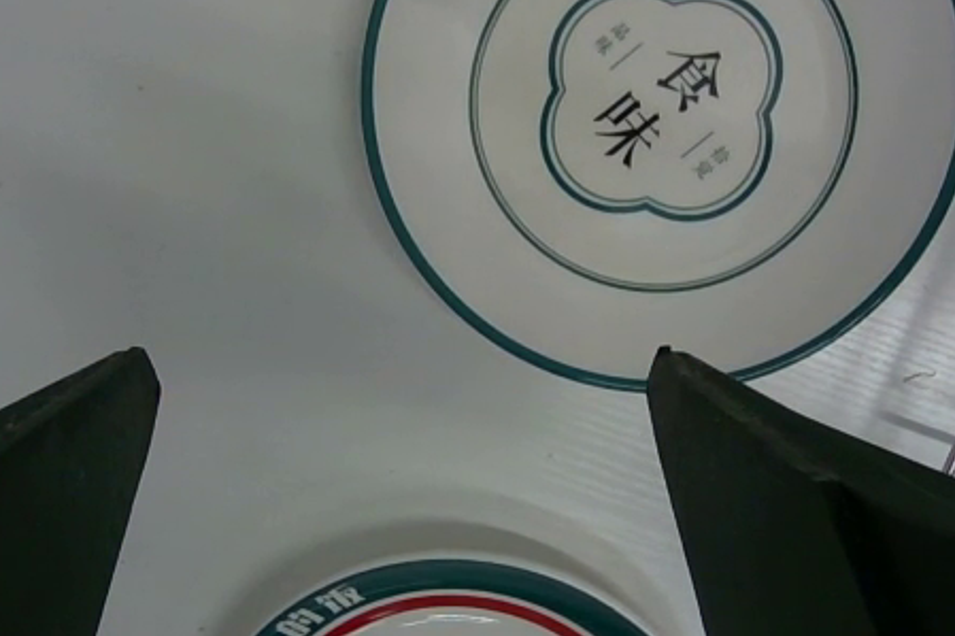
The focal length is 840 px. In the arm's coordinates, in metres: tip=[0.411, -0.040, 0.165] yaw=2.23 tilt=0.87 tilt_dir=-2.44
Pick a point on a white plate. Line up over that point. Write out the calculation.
White plate: at (671, 62)
Going straight down, the gripper lands at: (437, 316)
Offset right in the picture ≈ 0.082 m
Offset up in the picture ≈ 0.088 m
Picture right, in the arm's axes = (cos(yaw), sin(yaw)) = (cos(2.23), sin(2.23)) = (-0.612, 0.790)
Picture up, in the arm's axes = (-sin(yaw), cos(yaw)) = (-0.790, -0.612)
Move = offset right × picture right + offset up × picture up = 0.082 × (-0.612, 0.790) + 0.088 × (-0.790, -0.612) = (-0.120, 0.011) m
Target = tip + move = (0.411, -0.040) + (-0.120, 0.011) = (0.291, -0.029) m
Distance to move = √((-0.120)² + 0.011²) = 0.121 m
Lined up before the move (within 0.02 m)? 0.121 ≥ 0.02, so no
